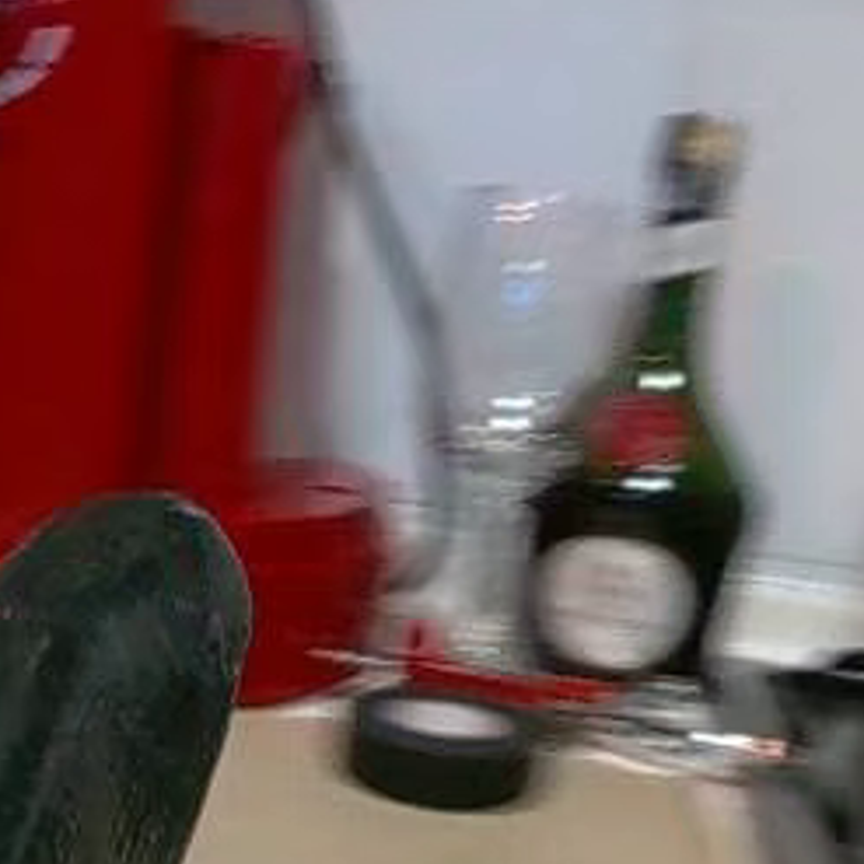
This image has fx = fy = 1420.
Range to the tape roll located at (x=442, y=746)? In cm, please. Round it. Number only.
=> 44
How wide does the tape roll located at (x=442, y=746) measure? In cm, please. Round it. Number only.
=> 6
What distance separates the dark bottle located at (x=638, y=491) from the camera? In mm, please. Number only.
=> 577
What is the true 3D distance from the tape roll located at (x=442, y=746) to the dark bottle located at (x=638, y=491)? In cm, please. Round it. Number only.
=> 17
